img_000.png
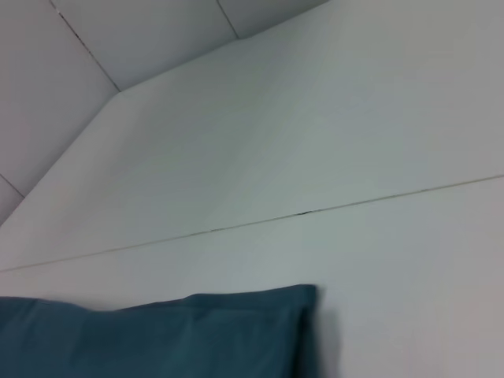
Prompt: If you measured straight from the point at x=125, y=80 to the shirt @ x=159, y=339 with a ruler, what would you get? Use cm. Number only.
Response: 90.8

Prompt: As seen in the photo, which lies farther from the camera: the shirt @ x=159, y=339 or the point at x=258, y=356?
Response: shirt @ x=159, y=339

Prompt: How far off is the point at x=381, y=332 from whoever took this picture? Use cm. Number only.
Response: 32.0

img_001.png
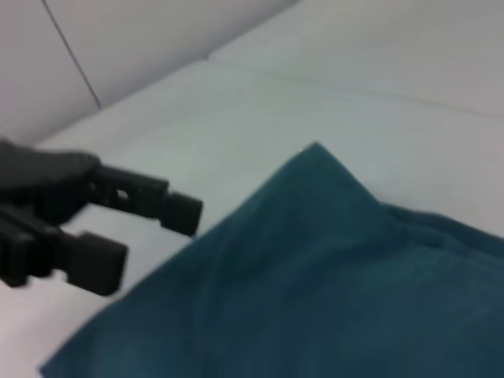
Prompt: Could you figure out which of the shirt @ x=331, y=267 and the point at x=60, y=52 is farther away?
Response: point at x=60, y=52

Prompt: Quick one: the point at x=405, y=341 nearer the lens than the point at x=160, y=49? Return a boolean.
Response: True

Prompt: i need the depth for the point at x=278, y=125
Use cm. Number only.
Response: 49.4

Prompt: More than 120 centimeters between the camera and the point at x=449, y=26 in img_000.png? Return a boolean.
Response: False

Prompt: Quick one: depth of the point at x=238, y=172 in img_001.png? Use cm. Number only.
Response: 44.3

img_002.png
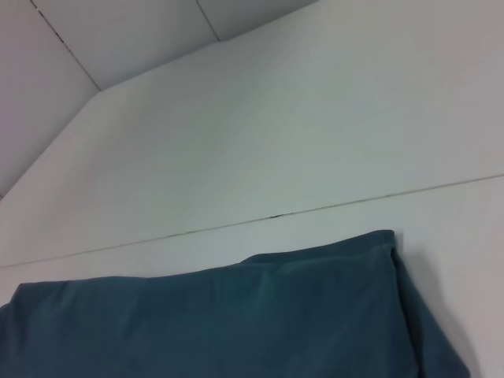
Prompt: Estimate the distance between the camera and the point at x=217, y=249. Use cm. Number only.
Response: 48.0

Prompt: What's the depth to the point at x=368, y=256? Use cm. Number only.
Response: 34.6

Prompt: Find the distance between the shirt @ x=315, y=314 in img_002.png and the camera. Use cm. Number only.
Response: 35.0

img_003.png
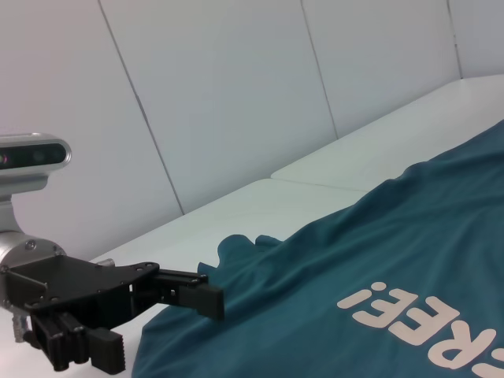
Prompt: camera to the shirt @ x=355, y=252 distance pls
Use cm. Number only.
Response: 50.8

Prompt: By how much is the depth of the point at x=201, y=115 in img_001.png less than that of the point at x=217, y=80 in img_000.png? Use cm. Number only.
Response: 32.1

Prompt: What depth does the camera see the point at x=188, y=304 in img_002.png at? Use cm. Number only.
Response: 43.4

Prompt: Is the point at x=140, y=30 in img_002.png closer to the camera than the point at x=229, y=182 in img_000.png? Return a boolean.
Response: False

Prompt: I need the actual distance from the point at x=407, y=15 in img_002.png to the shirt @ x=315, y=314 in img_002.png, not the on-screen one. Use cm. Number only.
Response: 48.1

